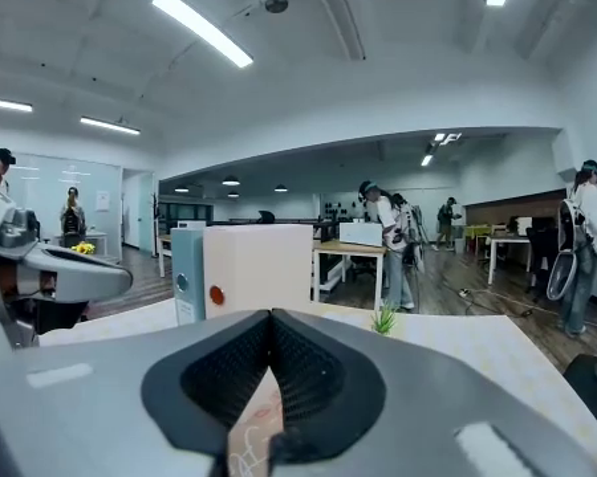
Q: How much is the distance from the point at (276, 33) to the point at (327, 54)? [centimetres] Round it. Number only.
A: 85
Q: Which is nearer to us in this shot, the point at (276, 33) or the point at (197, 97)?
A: point at (276, 33)
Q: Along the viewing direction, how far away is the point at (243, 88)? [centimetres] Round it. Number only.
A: 302
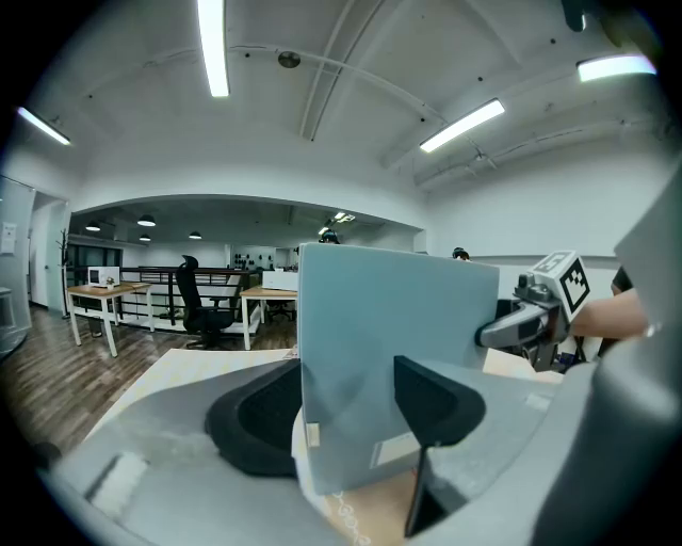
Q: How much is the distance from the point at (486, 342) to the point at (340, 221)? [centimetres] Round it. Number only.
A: 527
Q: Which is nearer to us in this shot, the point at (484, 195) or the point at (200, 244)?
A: point at (484, 195)
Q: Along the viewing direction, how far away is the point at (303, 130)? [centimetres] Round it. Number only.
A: 206
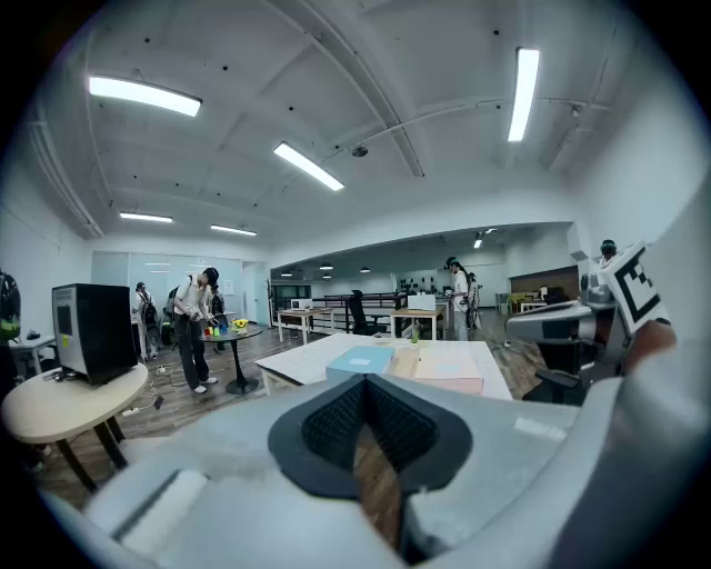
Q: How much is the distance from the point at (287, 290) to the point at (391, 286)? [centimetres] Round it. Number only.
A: 367
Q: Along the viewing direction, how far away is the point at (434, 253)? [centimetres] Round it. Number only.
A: 526
